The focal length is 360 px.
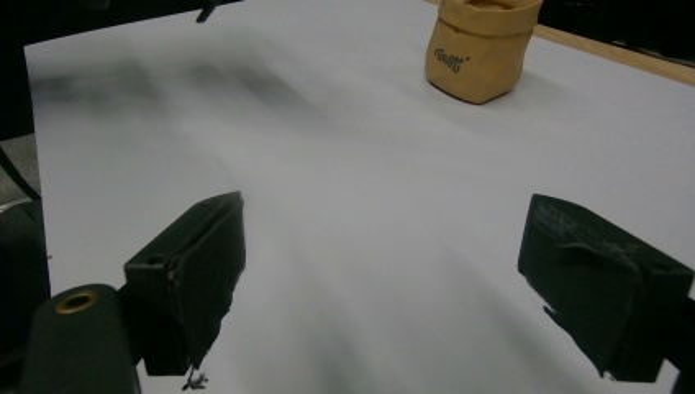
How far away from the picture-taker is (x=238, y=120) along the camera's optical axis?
0.30 metres

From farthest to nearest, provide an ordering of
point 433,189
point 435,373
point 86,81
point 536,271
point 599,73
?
point 86,81 → point 599,73 → point 433,189 → point 435,373 → point 536,271

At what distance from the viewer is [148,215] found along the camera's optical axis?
0.751 feet

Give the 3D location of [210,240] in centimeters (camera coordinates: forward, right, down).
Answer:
(7.5, -2.9, 0.9)

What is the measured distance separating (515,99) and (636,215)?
0.14 meters

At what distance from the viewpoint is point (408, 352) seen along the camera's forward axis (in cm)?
16.1

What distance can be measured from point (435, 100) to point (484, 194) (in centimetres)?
12.1

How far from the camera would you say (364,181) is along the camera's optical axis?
0.802ft

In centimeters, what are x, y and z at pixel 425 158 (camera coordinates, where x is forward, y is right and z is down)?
(25.9, 5.7, -2.8)

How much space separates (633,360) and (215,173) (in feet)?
0.81

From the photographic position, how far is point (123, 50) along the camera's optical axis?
432mm

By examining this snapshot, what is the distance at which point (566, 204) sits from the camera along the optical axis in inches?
3.32

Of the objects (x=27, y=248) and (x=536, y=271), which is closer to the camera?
(x=536, y=271)

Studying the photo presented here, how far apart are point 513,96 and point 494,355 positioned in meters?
0.24

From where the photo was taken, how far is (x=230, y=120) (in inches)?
12.03

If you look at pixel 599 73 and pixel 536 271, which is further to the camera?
pixel 599 73

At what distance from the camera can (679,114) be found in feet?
0.95

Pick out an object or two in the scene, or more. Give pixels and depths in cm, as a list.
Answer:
- tan pouch-like holder [482, 45]: 27.6 cm
